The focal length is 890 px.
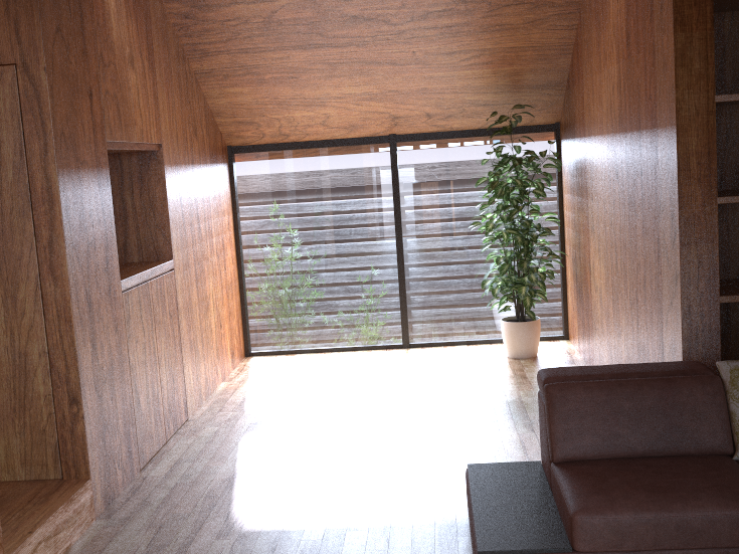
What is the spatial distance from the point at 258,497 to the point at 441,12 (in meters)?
2.96

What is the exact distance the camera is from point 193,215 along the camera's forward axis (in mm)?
5434

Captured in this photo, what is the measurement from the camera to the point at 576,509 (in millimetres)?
2702

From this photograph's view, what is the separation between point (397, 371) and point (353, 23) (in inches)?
87.5

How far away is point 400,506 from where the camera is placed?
3599 mm

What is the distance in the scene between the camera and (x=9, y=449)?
3.66 metres

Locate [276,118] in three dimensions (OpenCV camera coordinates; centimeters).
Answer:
(-64, -110, 613)

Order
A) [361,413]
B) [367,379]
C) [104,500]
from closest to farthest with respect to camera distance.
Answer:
[104,500]
[361,413]
[367,379]

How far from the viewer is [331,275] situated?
655cm

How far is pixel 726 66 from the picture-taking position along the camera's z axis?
145 inches

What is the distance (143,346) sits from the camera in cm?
438

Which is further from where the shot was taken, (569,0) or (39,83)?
(569,0)

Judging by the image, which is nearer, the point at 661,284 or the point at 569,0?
the point at 661,284

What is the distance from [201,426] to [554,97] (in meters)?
3.16

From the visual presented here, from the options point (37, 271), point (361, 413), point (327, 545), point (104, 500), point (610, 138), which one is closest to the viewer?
point (327, 545)

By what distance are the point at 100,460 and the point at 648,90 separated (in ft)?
9.09

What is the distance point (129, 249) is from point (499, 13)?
2524 millimetres

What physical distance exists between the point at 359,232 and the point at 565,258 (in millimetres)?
1495

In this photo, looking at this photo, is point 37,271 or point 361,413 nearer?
point 37,271

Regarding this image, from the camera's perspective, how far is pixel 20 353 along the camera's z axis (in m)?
3.60

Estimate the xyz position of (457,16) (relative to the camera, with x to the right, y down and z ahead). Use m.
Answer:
(0.52, -1.53, 5.21)

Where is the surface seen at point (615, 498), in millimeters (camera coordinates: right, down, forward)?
(754, 676, 2732)

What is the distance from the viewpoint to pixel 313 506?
144 inches
